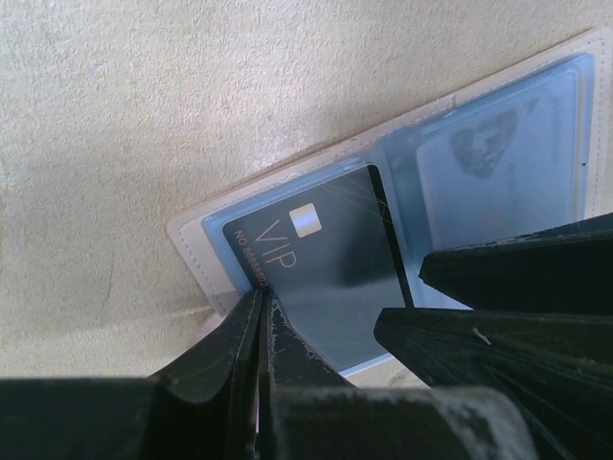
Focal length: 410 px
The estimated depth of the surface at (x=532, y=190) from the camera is 16 centimetres.
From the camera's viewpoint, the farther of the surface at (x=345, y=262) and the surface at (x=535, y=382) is the surface at (x=345, y=262).
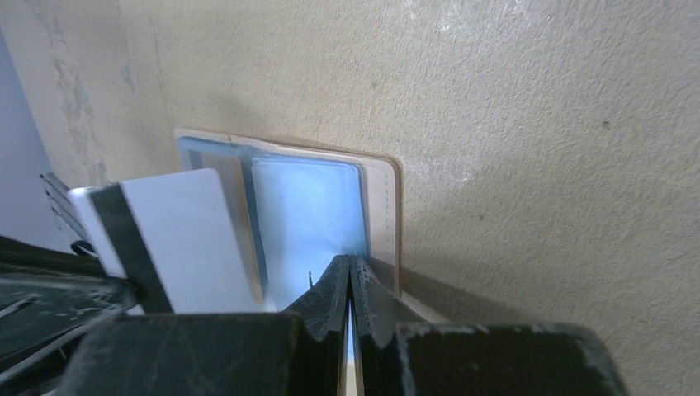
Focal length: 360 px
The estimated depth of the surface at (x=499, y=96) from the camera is 10 centimetres.
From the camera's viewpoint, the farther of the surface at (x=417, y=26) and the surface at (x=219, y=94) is the surface at (x=219, y=94).
